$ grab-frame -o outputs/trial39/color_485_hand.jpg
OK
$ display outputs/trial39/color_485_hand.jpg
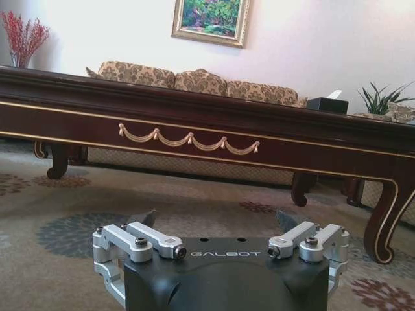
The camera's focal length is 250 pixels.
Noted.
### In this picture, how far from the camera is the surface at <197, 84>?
255.9 cm

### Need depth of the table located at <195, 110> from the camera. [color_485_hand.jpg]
80.2 cm

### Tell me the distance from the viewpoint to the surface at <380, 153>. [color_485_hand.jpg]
87.1 cm

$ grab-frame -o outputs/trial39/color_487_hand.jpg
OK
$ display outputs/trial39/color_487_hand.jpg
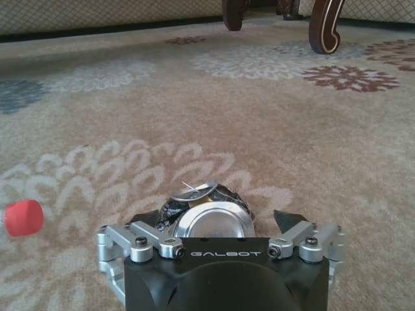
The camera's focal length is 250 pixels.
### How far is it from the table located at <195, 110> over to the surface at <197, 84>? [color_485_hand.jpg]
185.3 cm

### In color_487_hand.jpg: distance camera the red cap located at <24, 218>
22.0 cm

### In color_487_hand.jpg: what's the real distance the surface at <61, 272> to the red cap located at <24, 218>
5.8 cm

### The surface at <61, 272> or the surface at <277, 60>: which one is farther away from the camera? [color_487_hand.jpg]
the surface at <277, 60>

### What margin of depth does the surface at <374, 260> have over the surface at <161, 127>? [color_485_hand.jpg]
12.3 cm

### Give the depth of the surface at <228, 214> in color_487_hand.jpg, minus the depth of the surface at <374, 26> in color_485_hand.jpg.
-271.1 cm

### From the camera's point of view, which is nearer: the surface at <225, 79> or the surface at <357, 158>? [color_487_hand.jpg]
the surface at <357, 158>

